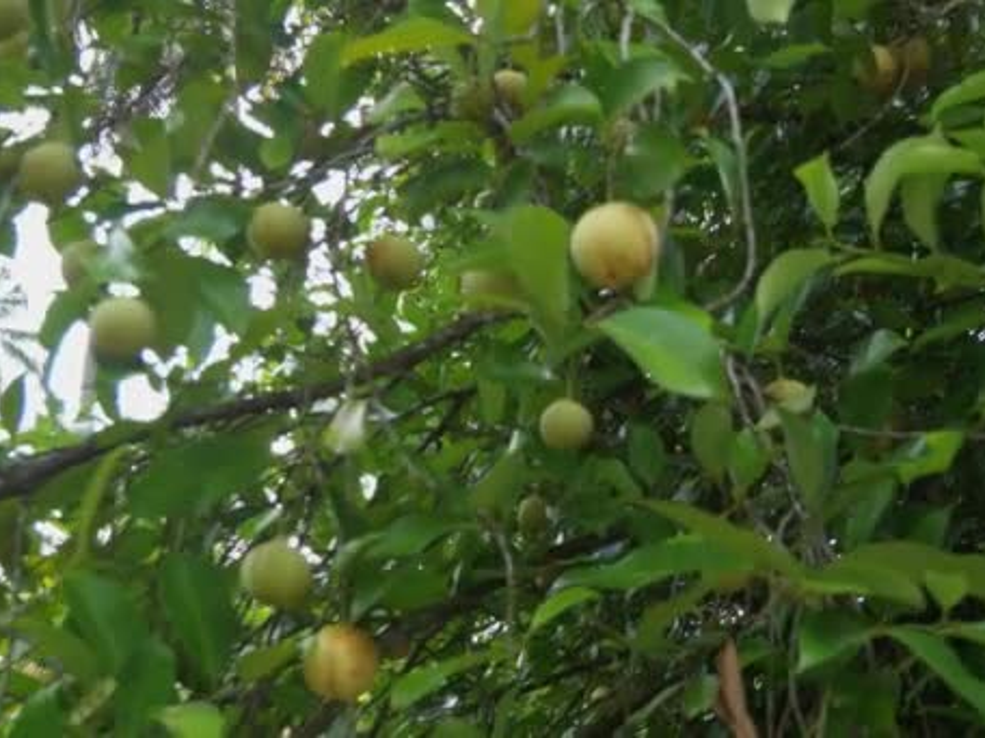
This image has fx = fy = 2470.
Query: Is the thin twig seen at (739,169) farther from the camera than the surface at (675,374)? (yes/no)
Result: yes
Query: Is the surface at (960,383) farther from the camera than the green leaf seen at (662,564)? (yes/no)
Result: yes
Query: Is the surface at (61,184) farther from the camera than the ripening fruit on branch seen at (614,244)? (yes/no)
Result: yes
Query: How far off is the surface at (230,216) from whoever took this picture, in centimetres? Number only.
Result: 164.5
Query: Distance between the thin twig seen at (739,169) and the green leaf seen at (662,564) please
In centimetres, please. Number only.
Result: 29.2
